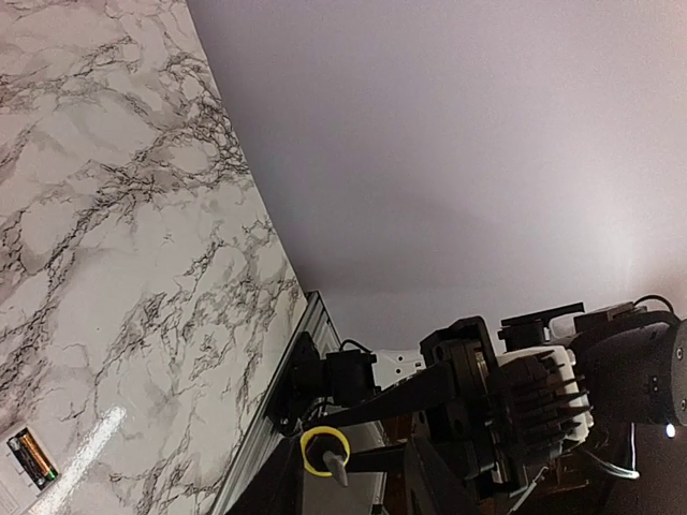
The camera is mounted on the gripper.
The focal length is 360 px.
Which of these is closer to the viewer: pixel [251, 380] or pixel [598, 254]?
Pixel [251, 380].
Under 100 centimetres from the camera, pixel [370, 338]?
Yes.
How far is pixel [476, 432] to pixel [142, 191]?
39.3 centimetres.
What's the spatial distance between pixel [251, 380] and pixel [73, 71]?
44.9 centimetres.
